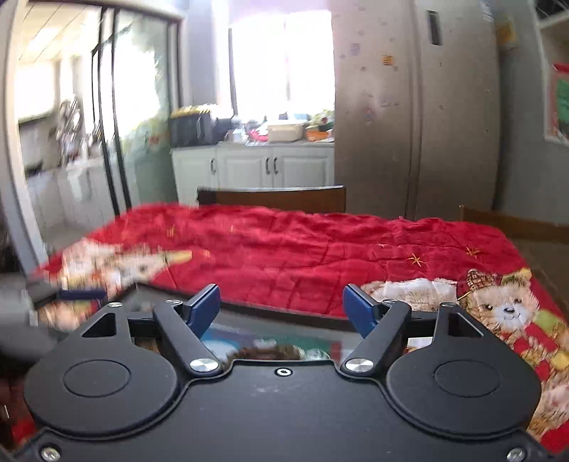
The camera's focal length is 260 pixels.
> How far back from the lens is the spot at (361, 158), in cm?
126.4 cm
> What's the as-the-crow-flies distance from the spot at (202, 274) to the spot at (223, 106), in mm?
2114 mm
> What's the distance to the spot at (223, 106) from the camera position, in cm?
213.5 cm
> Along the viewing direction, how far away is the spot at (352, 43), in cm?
104.6 cm
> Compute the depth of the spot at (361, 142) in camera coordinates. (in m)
1.234 m
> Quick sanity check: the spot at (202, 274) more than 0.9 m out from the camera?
Nope
